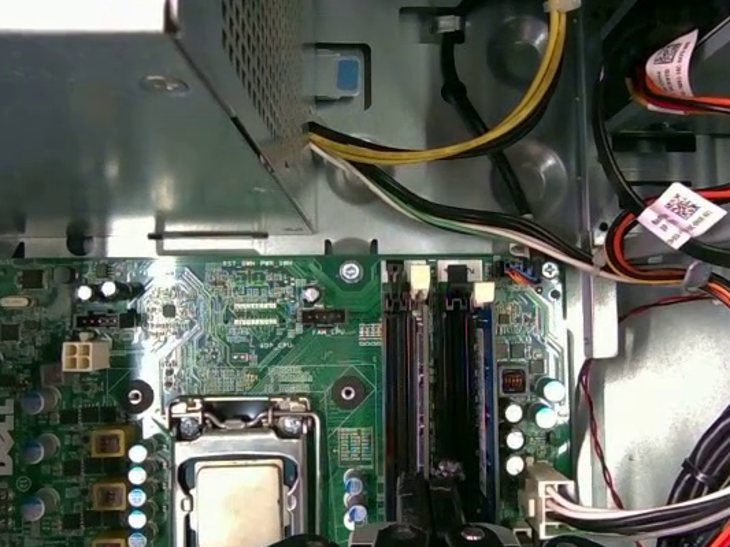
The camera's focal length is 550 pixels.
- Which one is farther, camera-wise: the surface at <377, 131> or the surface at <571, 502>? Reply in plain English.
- I'd go with the surface at <377, 131>.
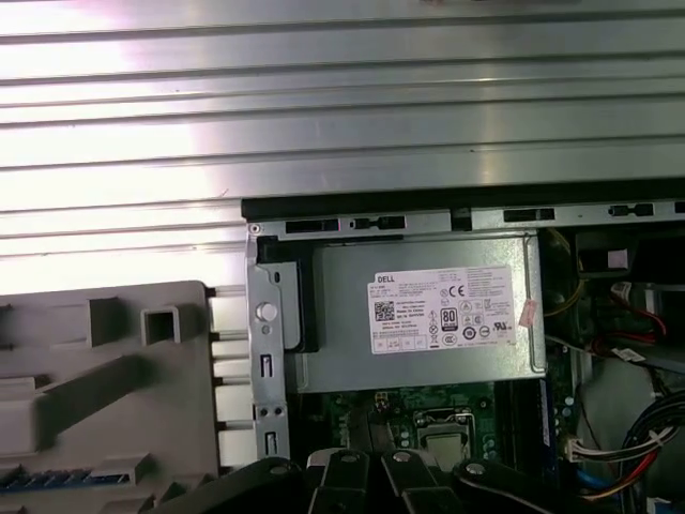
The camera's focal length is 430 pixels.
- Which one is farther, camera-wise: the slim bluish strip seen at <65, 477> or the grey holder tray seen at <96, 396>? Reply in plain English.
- I'd go with the slim bluish strip.
